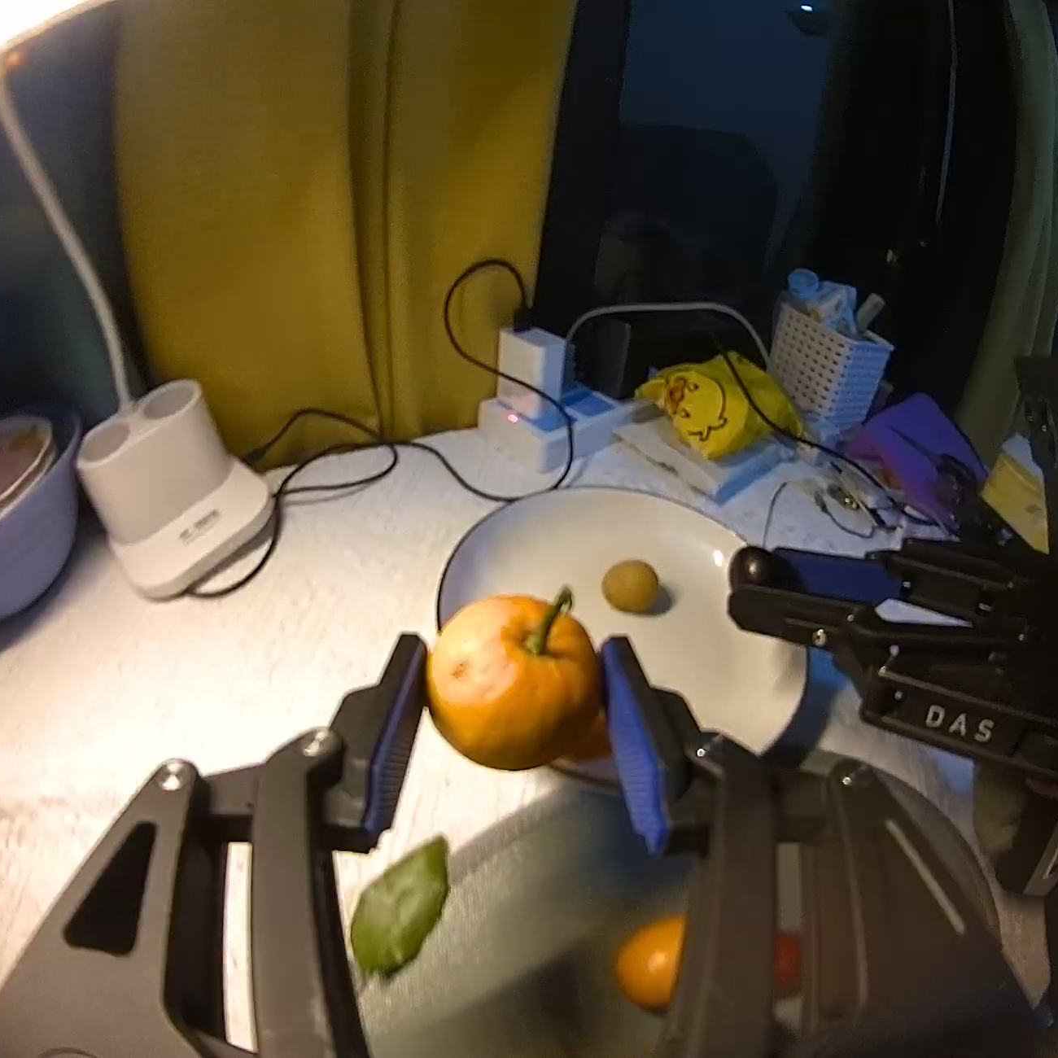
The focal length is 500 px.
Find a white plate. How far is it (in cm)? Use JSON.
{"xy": [710, 691], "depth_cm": 21.0}
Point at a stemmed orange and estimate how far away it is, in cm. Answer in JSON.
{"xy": [513, 691], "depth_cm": 9.3}
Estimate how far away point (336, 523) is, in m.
0.29
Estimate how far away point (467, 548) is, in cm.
24.0
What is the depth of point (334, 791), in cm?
6.6
